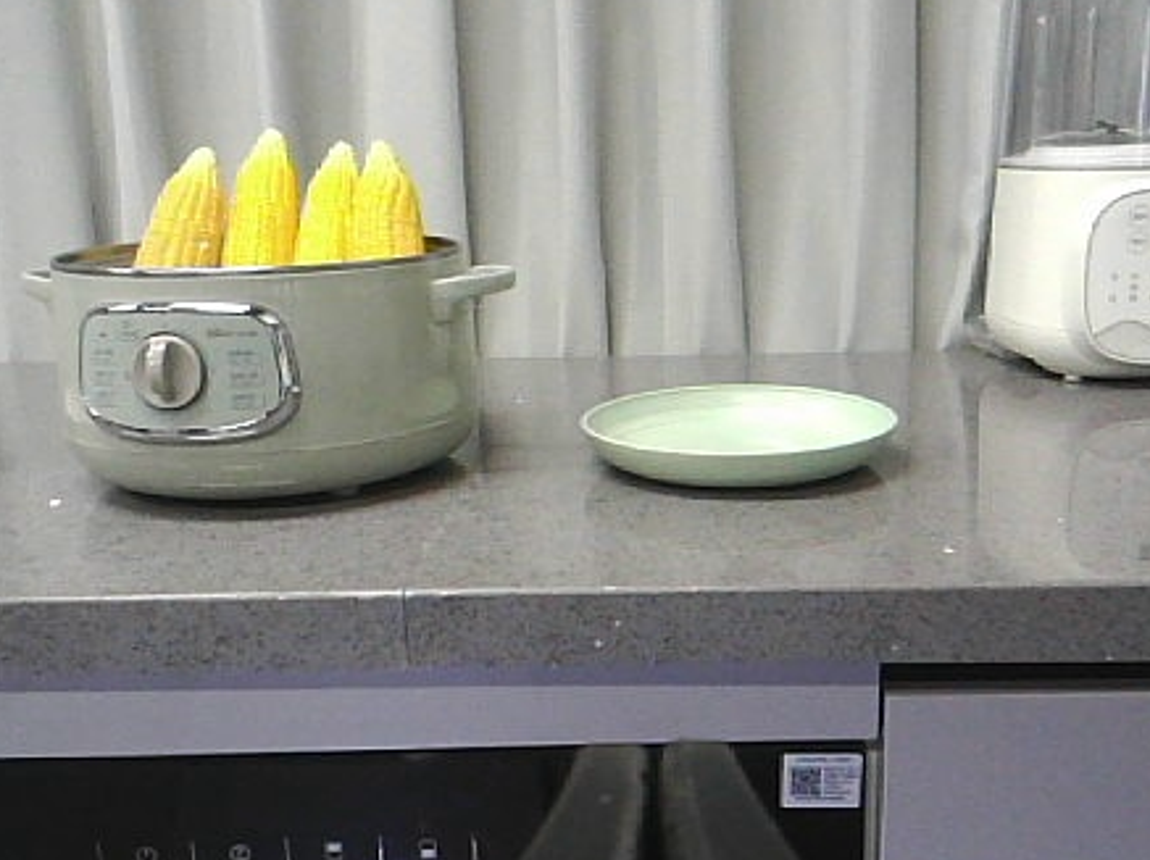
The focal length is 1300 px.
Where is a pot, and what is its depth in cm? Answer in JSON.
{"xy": [246, 382], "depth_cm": 69.1}
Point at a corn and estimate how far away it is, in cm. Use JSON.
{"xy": [188, 224], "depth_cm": 82.9}
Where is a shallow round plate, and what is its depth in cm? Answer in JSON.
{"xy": [706, 435], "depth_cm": 86.6}
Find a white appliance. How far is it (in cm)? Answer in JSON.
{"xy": [1135, 211], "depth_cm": 96.9}
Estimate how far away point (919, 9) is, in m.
1.121
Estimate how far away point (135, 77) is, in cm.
113.7
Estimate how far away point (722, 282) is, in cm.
119.4
